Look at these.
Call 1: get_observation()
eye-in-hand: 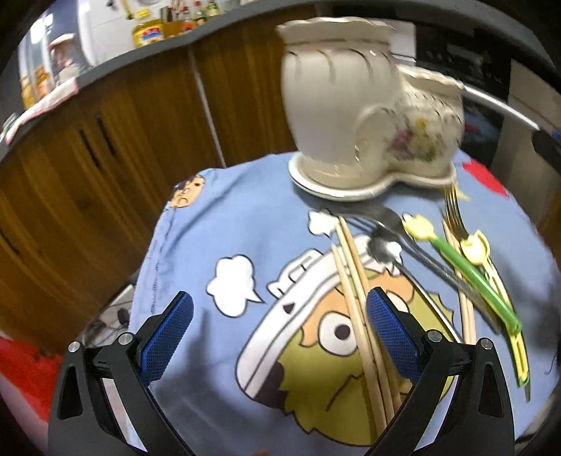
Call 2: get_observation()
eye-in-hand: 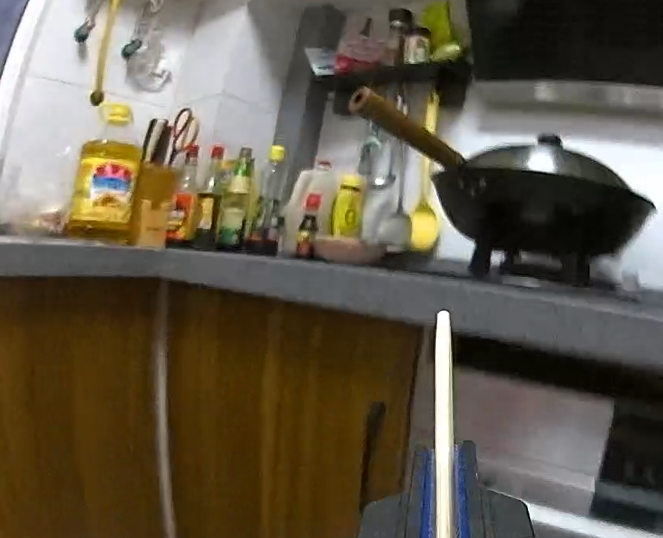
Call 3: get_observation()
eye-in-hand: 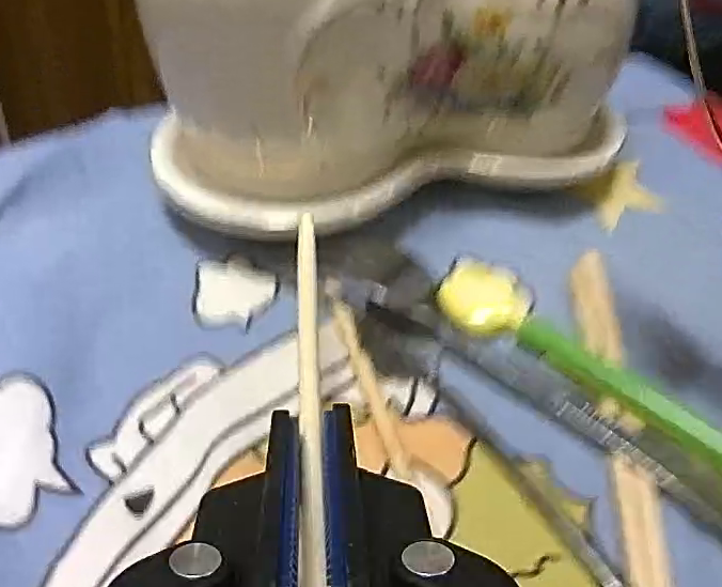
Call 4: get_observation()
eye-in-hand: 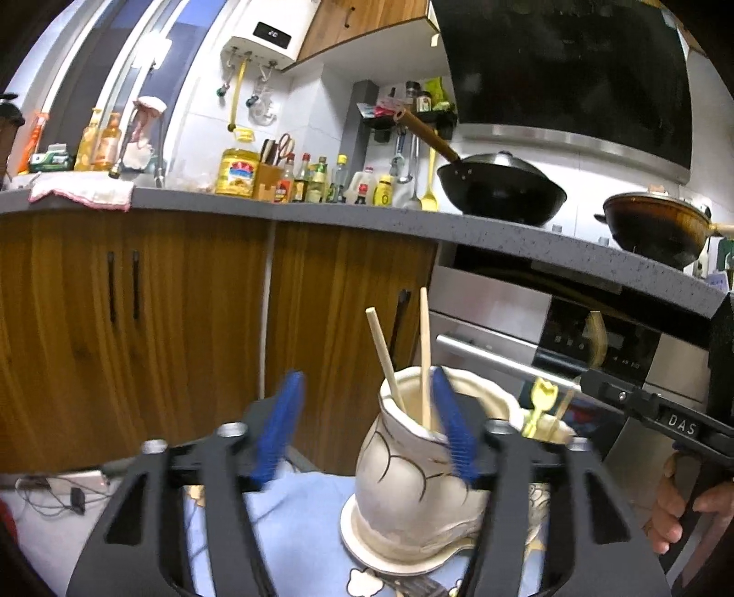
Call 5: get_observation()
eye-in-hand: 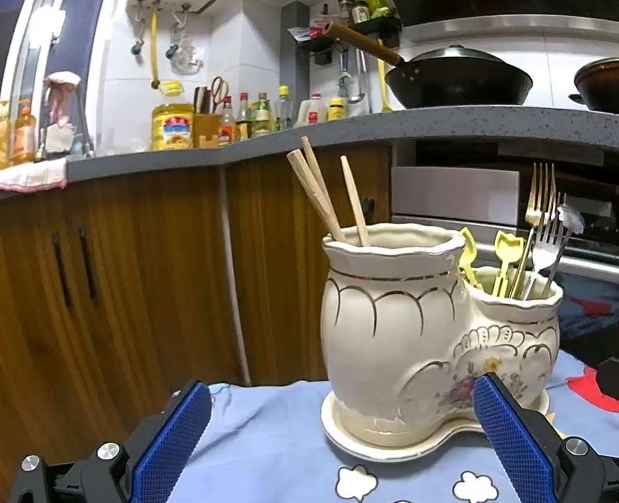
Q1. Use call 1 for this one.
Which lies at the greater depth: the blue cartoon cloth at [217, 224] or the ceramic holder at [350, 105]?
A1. blue cartoon cloth

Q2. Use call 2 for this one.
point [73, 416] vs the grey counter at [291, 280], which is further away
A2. point [73, 416]

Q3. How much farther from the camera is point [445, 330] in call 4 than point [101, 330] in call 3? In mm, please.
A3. 257

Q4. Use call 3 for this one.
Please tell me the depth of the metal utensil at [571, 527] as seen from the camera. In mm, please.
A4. 152

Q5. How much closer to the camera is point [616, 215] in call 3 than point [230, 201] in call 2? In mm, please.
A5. 895

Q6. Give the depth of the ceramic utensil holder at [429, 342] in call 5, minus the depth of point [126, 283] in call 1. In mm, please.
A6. -502

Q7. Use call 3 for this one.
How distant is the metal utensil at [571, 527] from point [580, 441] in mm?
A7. 27

